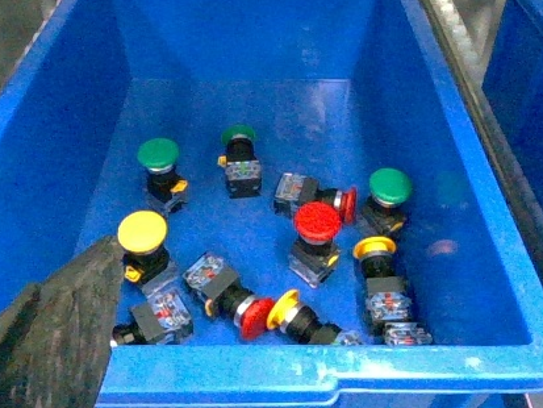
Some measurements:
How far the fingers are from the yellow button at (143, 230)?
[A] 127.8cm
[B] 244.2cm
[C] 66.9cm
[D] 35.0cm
D
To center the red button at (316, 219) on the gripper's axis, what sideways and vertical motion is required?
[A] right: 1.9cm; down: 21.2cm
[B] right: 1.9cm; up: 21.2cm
A
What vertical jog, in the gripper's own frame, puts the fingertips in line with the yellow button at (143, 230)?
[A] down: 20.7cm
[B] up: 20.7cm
A
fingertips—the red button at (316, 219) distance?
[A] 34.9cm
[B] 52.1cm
A
